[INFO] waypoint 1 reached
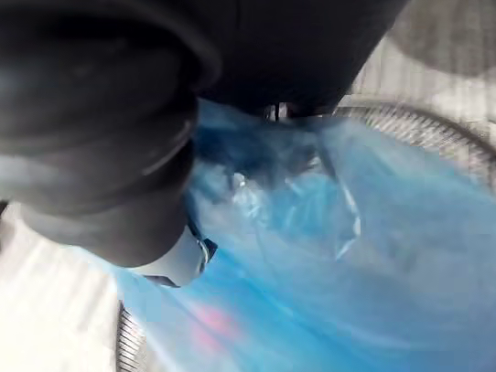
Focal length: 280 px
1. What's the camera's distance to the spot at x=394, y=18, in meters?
0.071 meters
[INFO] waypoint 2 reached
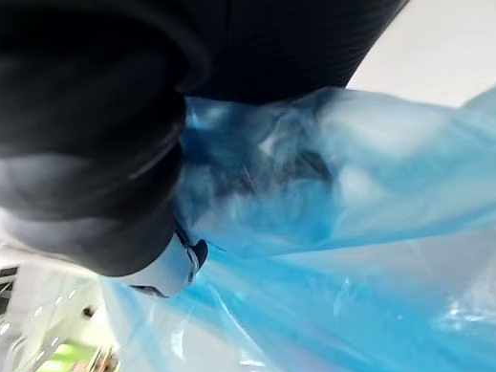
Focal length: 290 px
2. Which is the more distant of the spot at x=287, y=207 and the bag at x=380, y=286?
the bag at x=380, y=286
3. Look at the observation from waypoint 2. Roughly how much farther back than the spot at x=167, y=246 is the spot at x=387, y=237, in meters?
0.076 meters
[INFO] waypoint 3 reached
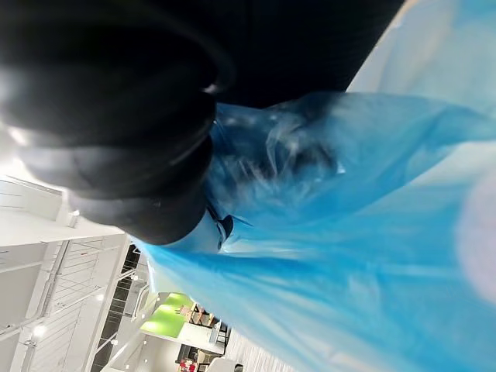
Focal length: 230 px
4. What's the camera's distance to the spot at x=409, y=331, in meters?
0.112 meters
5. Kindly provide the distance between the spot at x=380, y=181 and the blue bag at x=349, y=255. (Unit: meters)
0.040 meters
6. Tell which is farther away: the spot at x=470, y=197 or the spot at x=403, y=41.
the spot at x=403, y=41
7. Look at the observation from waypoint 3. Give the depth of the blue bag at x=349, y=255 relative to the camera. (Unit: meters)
0.116 meters
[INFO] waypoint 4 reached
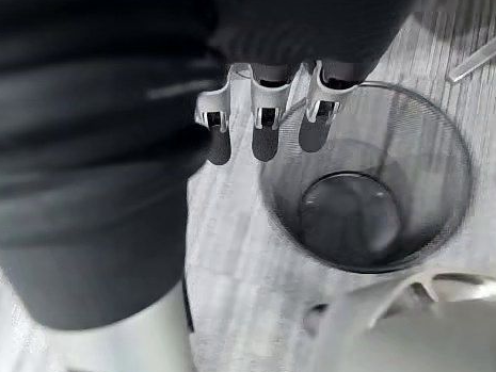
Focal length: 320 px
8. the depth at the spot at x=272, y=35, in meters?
0.069 meters
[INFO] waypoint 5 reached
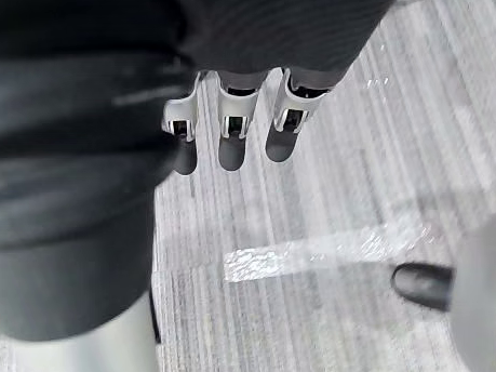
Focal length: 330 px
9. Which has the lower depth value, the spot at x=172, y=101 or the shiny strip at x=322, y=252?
the spot at x=172, y=101
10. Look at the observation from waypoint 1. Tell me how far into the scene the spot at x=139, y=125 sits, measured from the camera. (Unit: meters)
0.053 meters
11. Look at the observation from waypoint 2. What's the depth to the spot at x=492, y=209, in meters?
0.158 meters
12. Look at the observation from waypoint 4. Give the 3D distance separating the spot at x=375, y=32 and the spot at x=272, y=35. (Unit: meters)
0.024 meters
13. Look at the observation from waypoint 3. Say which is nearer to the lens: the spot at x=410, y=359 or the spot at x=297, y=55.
the spot at x=297, y=55
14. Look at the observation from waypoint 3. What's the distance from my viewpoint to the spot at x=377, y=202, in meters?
0.122 meters
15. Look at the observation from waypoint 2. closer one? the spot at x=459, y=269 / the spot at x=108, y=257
the spot at x=108, y=257
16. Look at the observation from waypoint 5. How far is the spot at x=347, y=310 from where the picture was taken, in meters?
0.574 meters
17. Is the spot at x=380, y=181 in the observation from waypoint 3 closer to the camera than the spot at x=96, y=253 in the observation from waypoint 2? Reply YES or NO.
NO
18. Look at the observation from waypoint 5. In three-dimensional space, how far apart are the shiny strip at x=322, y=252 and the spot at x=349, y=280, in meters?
0.062 meters
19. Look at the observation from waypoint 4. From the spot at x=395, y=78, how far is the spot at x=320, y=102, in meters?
0.603 meters
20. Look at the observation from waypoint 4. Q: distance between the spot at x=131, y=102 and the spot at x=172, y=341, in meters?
0.048 meters
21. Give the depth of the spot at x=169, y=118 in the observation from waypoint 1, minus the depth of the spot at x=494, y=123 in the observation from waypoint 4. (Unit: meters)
-0.519 meters
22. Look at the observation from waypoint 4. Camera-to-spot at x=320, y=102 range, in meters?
0.131 meters
